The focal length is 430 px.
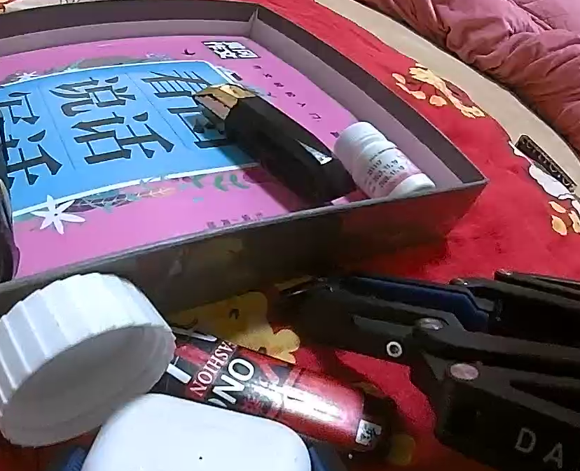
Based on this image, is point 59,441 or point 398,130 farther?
point 398,130

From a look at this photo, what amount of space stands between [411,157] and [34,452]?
0.226 m

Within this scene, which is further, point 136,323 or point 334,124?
point 334,124

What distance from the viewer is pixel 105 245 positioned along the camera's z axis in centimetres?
13.4

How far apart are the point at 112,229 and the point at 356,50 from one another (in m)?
0.375

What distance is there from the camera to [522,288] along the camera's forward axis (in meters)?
0.146

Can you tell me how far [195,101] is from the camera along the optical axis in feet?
0.660

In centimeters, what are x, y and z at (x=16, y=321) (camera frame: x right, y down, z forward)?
(-5.6, 1.6, 7.4)

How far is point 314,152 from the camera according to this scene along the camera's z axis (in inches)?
6.94

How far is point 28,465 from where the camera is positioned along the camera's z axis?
85 millimetres

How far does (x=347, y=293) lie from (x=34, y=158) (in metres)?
0.134

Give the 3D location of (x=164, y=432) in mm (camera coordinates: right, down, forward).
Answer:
(-30, 48, 94)

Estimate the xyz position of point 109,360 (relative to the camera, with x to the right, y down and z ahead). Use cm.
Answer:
(-4.0, 2.7, 8.6)

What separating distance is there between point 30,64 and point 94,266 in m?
0.198

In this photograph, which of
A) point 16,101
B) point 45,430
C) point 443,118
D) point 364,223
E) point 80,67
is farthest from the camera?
point 443,118

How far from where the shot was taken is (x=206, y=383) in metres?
0.116

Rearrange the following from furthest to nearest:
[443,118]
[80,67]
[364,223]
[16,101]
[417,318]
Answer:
1. [443,118]
2. [80,67]
3. [16,101]
4. [364,223]
5. [417,318]

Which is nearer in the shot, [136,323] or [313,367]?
[136,323]

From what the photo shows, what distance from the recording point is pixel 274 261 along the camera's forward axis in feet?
0.462

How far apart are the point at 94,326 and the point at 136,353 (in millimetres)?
15

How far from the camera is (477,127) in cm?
36.7

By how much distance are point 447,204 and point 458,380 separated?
4.56 inches

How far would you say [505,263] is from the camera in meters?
0.224
